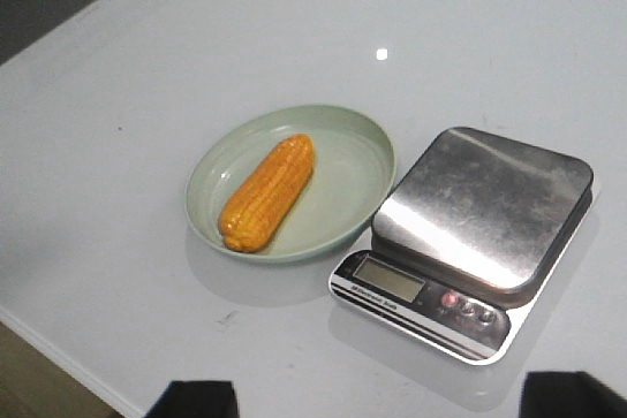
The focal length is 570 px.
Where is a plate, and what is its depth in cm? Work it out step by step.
Position in the image: (352, 179)
Opposite edges: (188, 219), (393, 150)
Apparent span = sqrt((393 - 188)**2 + (219 - 150)**2) = 216 px
Physical span ~ 19.4 cm
Depth = focal length * physical span / apparent span = 570 * 19.4 / 216 = 51.2 cm
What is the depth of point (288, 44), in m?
0.720
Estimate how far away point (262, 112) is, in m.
0.639
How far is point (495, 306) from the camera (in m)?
0.397
